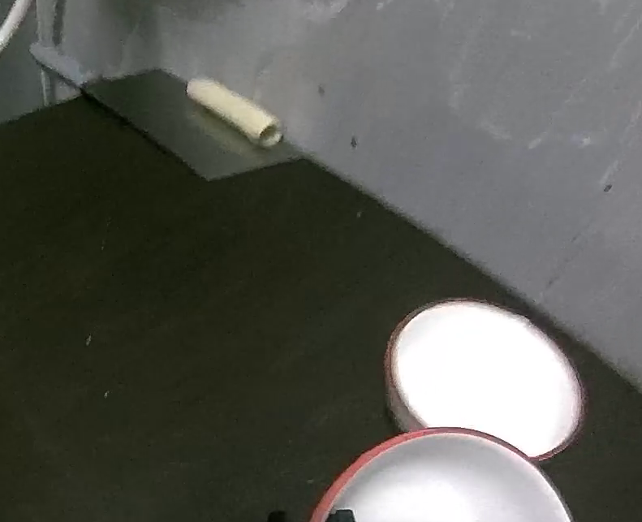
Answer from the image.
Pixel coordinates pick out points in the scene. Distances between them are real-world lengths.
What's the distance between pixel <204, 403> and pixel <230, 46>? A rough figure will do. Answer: Estimated: 30 centimeters.
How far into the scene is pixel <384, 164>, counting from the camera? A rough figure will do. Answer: Around 40 centimeters.
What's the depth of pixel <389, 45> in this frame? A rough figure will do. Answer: Depth: 35 centimeters.
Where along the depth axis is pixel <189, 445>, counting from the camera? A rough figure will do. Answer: It's roughly 24 centimeters from the lens.
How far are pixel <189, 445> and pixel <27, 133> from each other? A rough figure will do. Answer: I get 30 centimeters.
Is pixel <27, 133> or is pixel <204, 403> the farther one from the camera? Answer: The farther one is pixel <27, 133>.
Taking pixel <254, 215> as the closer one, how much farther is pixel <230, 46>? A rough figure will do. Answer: Depth difference is 7 centimeters.
